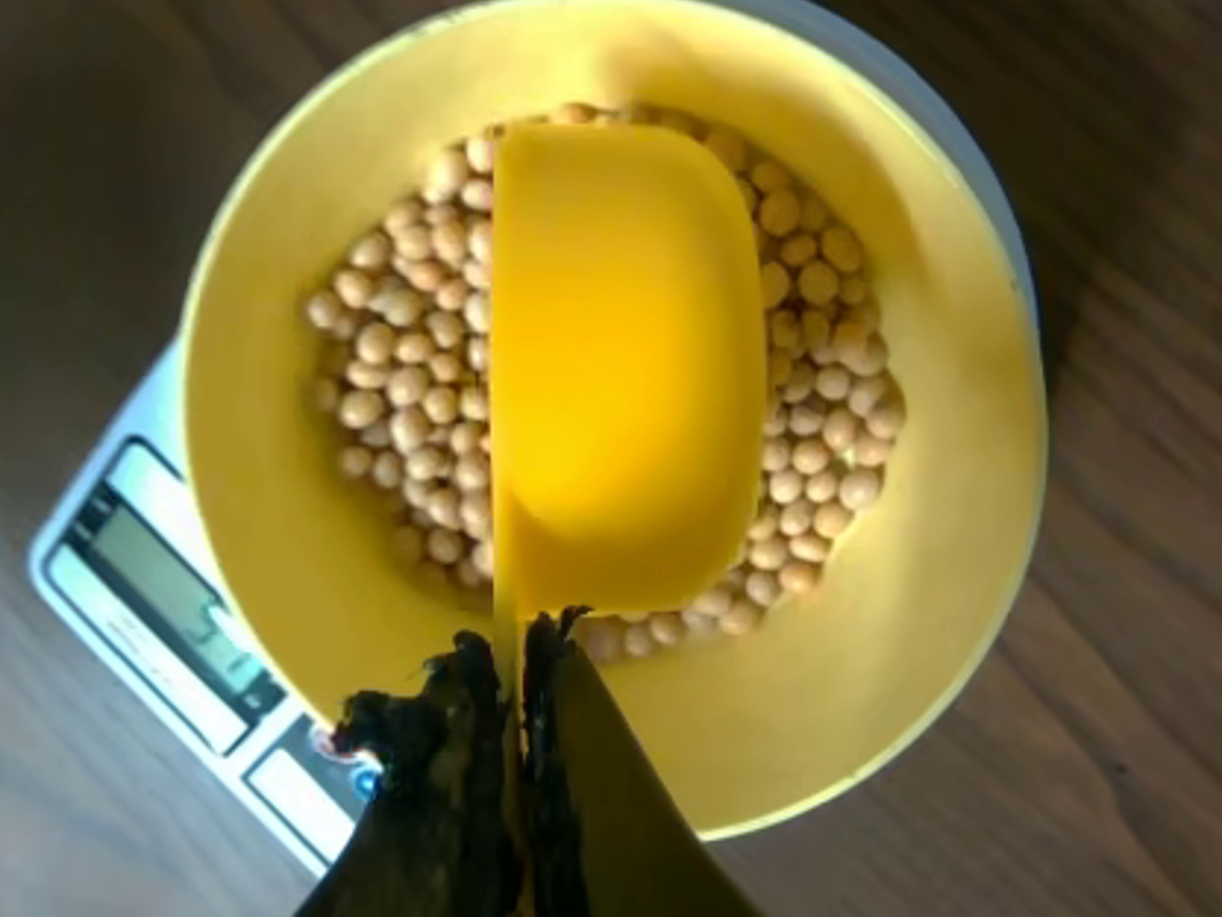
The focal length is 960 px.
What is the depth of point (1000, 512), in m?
0.12
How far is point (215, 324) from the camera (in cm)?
14.4
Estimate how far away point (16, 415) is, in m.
0.25
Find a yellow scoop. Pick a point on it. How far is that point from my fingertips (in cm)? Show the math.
Where the fingertips would meet: at (482, 733), depth ≈ 9.5 cm
Yellow scoop: at (618, 360), depth ≈ 10.1 cm
Forward = object depth - fingertip depth = 10.1 - 9.5 = 0.6 cm
Right of the fingertips ≈ 1.4 cm
Down from the fingertips ≈ -3.7 cm
Distance = sqrt(forward^2 + right^2 + down^2) = sqrt(0.6^2 + 1.4^2 + (-3.7)^2) = 4.0 cm
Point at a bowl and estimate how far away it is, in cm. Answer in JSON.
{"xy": [262, 301], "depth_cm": 15.1}
